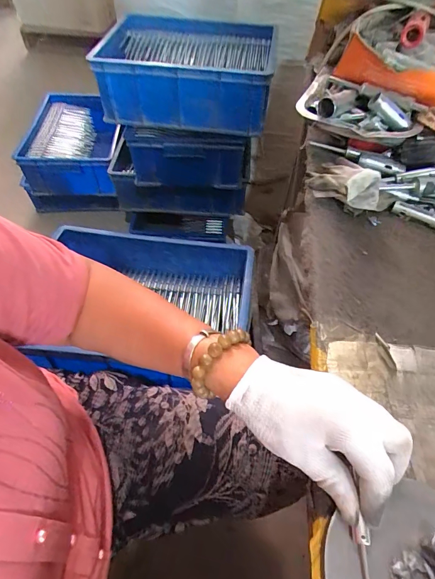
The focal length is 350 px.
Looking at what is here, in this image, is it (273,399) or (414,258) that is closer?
(273,399)

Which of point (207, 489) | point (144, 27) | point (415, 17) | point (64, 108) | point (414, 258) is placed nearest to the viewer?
point (207, 489)

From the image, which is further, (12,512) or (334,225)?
(334,225)

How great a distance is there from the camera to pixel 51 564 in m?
0.279

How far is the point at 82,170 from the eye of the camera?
109.7 centimetres

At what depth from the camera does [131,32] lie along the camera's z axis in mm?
889

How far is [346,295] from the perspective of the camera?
1.323ft

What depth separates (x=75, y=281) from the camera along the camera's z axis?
351 mm

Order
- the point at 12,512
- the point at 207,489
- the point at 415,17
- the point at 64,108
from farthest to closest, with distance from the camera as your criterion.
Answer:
the point at 64,108 > the point at 415,17 > the point at 207,489 > the point at 12,512

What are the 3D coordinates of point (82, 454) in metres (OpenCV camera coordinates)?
(-0.148, 0.181, 0.387)

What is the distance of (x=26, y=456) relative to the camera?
0.273 m

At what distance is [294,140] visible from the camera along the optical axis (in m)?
1.223

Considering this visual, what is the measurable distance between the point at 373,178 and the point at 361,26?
29.9 centimetres

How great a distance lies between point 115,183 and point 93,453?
88.4 centimetres

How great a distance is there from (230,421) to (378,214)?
335mm

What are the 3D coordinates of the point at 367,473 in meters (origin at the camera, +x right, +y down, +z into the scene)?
(0.103, 0.127, 0.244)

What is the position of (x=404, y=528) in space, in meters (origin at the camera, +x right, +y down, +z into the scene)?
(0.140, 0.179, 0.265)

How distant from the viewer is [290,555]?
0.691 meters

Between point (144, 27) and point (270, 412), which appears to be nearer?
point (270, 412)

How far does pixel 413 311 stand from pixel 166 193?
0.825m

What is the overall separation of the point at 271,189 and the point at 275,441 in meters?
1.365

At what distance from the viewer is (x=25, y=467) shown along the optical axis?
27.0 cm

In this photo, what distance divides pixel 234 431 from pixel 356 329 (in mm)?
177
